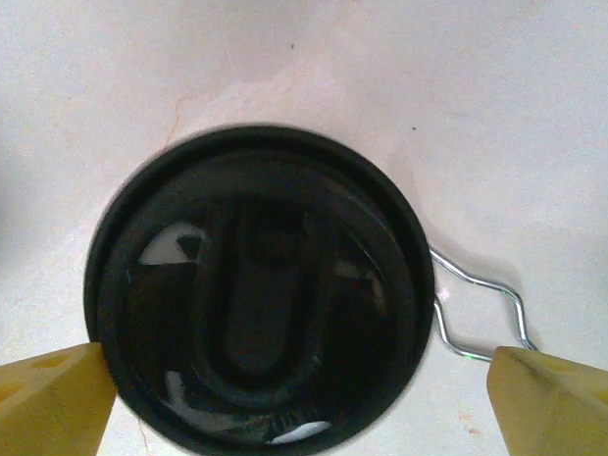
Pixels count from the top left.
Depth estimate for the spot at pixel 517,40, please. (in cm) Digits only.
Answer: 17.7
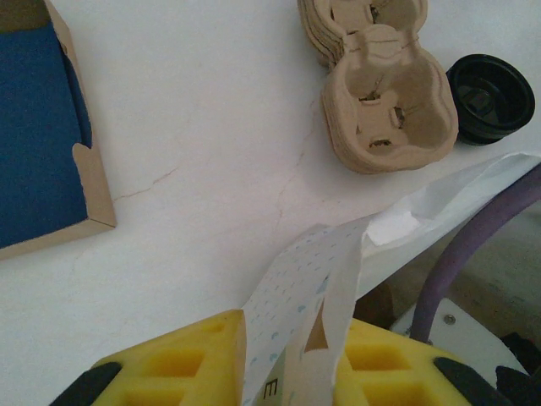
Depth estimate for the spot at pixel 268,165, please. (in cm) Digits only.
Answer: 32.7
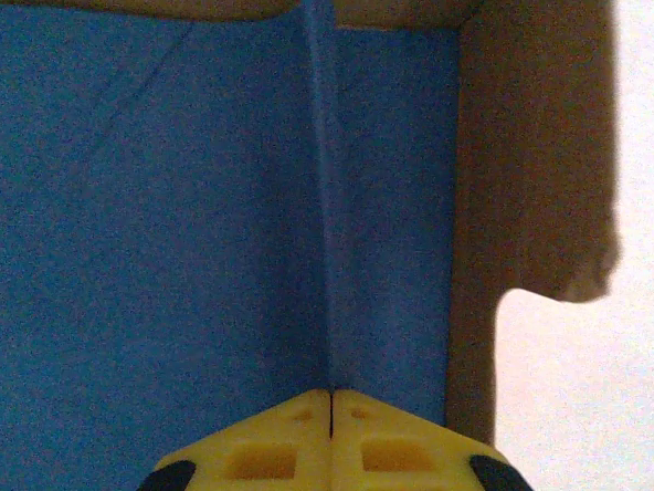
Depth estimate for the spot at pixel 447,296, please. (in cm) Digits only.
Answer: 11.2
